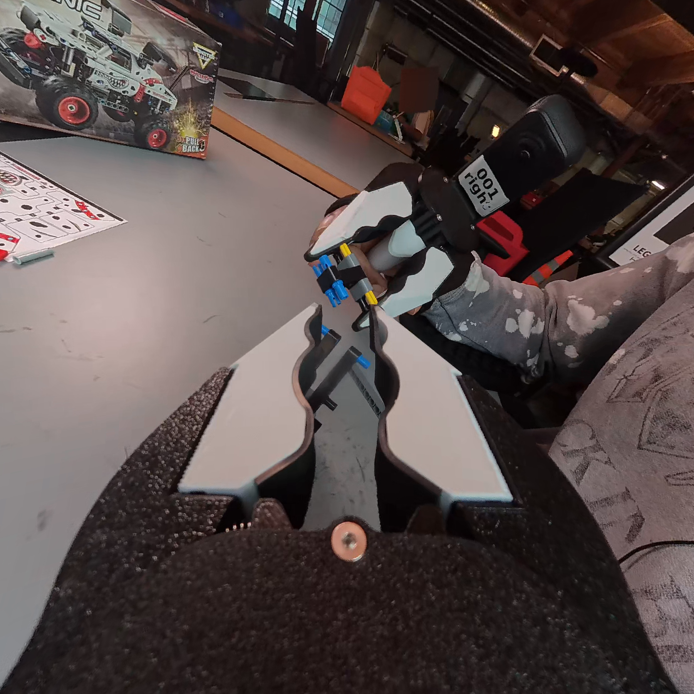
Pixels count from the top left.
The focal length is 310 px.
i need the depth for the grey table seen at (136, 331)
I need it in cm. Approximately 21.8 cm.
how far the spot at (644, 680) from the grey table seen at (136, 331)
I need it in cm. Approximately 26.3 cm.
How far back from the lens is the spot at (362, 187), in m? The spot at (362, 187) sits about 0.660 m away.
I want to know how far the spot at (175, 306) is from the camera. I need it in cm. I'd say 24.8 cm.
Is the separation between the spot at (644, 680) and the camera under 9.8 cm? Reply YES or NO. YES
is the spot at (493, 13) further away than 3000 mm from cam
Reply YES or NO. YES
